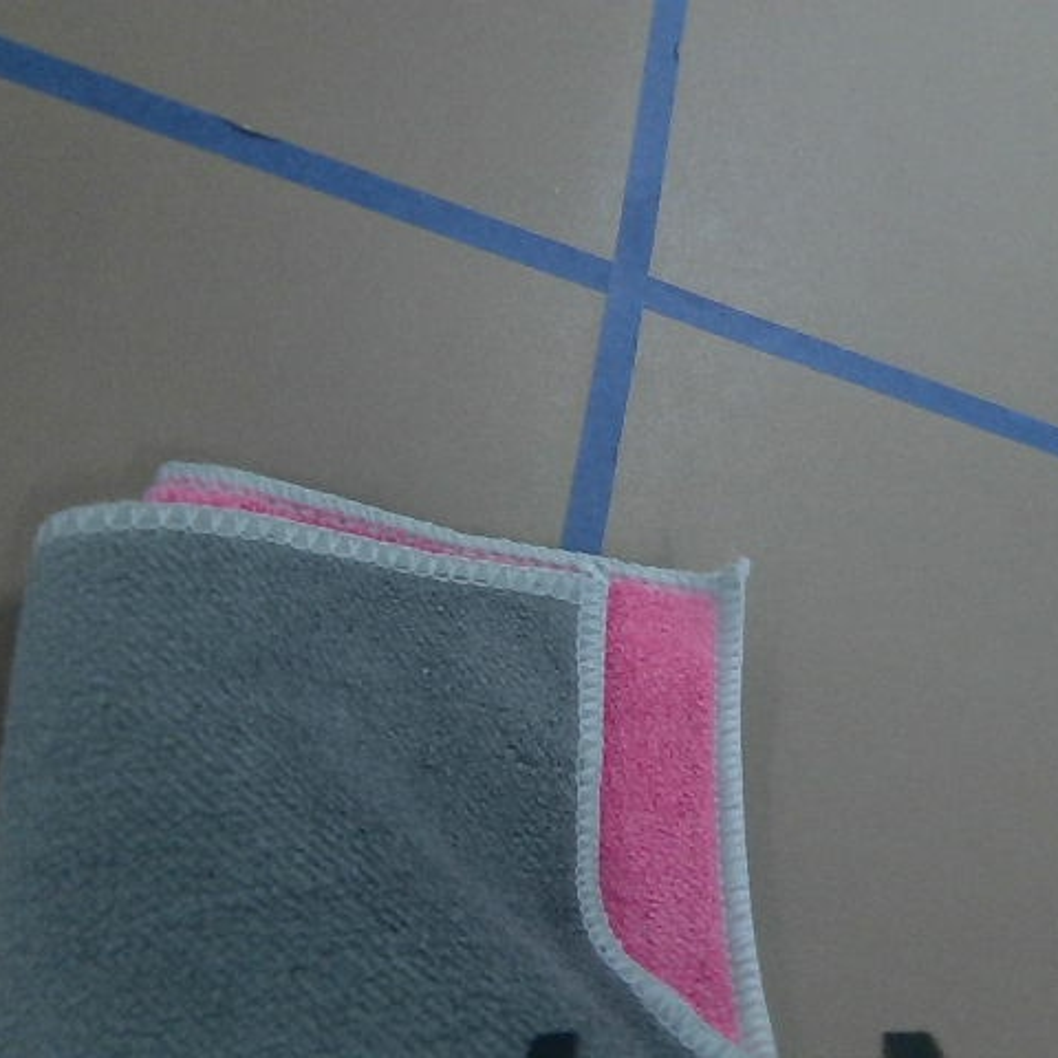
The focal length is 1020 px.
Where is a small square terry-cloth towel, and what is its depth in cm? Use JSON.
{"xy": [287, 814], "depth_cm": 17.6}
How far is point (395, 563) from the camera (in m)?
0.207
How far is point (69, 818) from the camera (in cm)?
16.6
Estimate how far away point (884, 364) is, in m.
0.295
